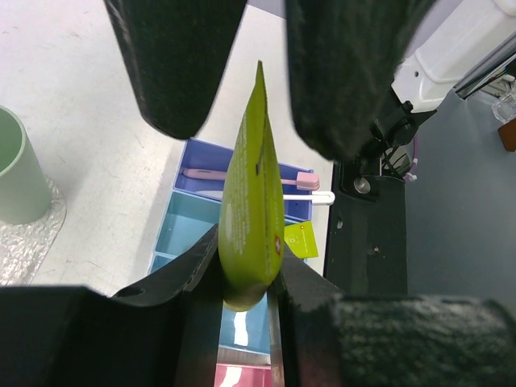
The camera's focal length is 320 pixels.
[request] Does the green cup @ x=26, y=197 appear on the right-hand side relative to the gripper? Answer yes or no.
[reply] no
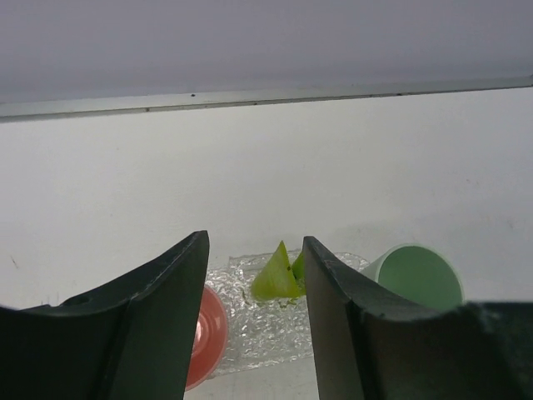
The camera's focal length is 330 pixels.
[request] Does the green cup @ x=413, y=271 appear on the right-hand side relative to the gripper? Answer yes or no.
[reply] yes
